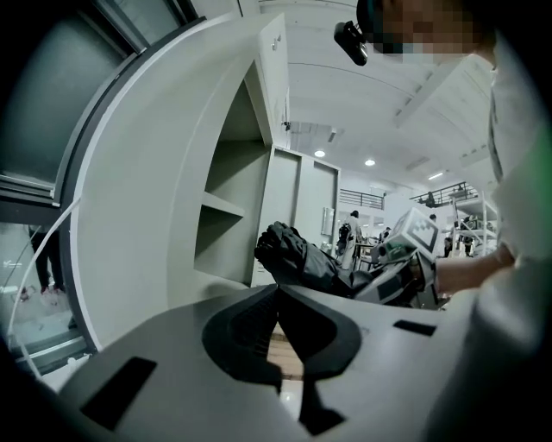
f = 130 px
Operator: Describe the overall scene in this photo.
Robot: A fisheye view shows a pale cabinet with open shelves inside a bright, large indoor hall. A person on the right, whose face is blurred, reaches toward a handheld device beside a crumpled black item. Other people stand in the background under ceiling lights.
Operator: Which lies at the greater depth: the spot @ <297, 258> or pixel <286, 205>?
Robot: Pixel <286, 205>.
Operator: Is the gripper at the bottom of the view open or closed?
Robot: The gripper's dark fingertips look closed or almost closed, meeting near their tips.
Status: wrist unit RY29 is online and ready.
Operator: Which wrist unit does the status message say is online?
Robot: Unit RY29
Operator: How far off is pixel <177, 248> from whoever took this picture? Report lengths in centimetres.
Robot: 8.0 cm.
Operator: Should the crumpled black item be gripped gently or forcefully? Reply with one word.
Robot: Gently
